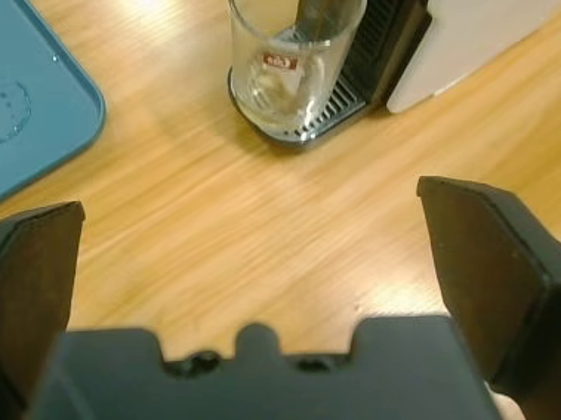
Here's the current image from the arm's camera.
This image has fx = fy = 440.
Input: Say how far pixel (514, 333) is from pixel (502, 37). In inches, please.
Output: 12.7 in
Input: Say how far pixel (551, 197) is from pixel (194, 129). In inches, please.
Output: 10.3 in
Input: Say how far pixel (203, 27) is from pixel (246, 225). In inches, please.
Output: 6.7 in
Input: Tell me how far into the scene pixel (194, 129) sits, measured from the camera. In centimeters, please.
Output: 32.0 cm
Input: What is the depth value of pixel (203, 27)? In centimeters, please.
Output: 35.4 cm
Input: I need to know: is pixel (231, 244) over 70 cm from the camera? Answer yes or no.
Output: No
